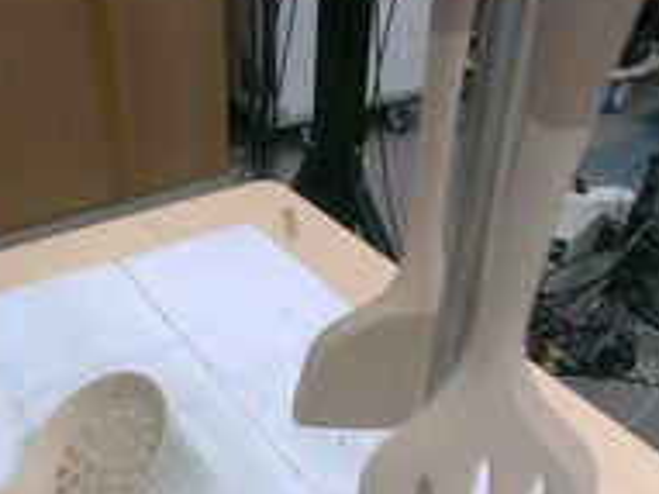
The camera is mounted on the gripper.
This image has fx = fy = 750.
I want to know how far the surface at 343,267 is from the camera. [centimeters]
around 66.5 cm
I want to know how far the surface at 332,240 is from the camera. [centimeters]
around 70.5 cm
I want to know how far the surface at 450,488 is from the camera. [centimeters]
around 26.0 cm
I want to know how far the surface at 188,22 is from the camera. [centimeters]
around 197.0 cm
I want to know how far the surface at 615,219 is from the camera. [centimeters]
around 189.0 cm
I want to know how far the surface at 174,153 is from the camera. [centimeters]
around 211.5 cm
